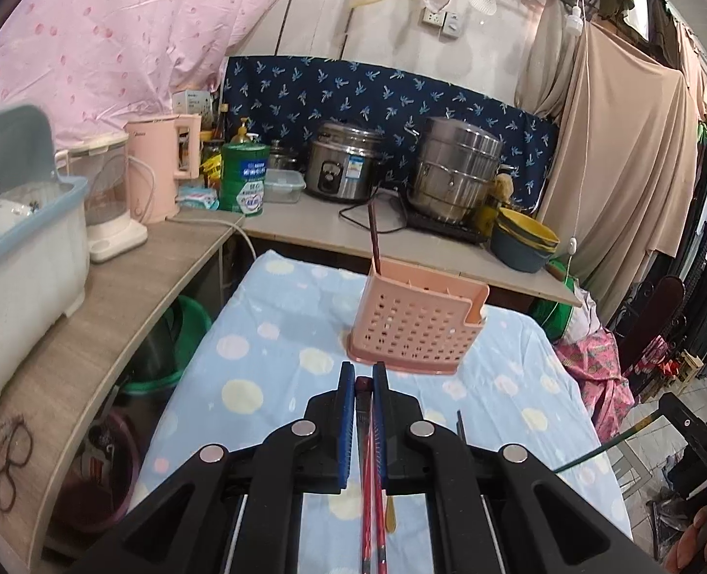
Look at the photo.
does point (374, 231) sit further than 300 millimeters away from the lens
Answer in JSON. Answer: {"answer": true}
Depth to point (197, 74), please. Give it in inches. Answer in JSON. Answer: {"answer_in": 31.3}
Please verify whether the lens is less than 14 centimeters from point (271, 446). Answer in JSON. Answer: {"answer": true}
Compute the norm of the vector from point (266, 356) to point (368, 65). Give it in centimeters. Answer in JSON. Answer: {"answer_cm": 111.1}
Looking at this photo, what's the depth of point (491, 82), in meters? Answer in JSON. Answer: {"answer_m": 1.019}
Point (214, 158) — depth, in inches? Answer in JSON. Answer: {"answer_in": 34.8}
